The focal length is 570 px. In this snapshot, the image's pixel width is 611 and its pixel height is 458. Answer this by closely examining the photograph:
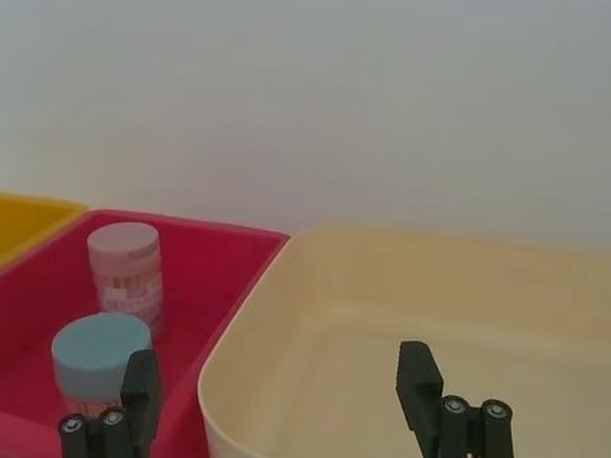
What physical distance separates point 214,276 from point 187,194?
127 millimetres

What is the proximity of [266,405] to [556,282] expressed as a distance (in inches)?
8.85

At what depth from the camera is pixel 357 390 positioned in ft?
1.241

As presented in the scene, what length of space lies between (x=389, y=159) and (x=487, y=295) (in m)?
0.133

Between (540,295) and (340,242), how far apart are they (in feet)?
0.490

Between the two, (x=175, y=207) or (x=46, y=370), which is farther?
(x=175, y=207)

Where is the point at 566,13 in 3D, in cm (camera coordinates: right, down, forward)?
(17.6, -14.5, 40.0)

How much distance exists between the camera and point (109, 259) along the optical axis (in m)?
0.370

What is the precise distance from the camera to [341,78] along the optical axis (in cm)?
45.7

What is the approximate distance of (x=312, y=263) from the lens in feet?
1.405

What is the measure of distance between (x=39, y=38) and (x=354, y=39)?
0.304 metres

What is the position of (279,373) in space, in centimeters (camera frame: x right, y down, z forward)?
(-1.8, 9.7, 37.9)

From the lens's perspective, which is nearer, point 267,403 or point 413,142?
point 267,403

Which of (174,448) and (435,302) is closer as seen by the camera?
(174,448)

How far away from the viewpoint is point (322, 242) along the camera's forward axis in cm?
43.1

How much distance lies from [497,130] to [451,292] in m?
0.126

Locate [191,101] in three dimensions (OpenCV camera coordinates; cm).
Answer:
(-10.3, -11.4, 50.5)

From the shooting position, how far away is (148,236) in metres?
0.391

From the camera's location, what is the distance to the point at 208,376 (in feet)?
0.896

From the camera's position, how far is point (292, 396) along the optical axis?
36.9cm

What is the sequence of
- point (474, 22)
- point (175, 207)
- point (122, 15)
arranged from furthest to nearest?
point (175, 207)
point (122, 15)
point (474, 22)

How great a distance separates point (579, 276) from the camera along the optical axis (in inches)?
16.27

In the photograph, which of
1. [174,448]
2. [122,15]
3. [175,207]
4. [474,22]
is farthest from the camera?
[175,207]
